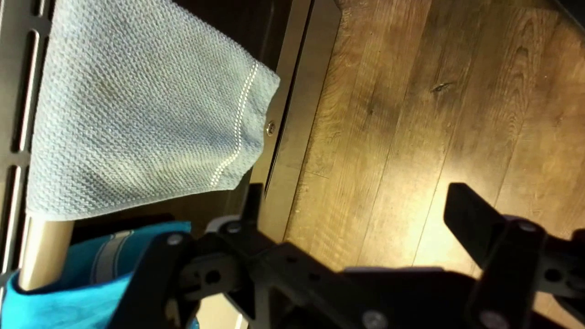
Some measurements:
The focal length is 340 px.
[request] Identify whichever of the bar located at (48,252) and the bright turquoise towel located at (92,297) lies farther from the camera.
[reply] bright turquoise towel
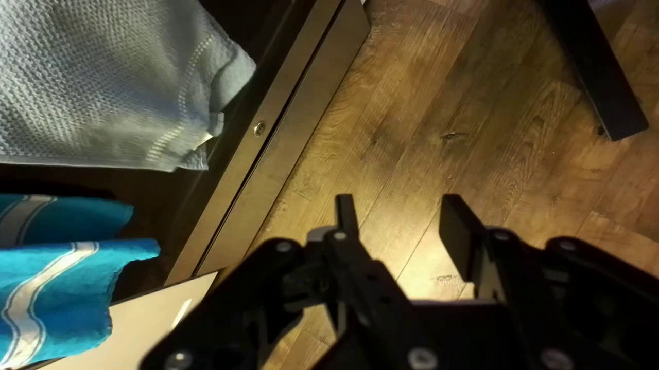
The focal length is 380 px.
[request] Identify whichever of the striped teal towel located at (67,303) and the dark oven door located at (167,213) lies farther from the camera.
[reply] dark oven door
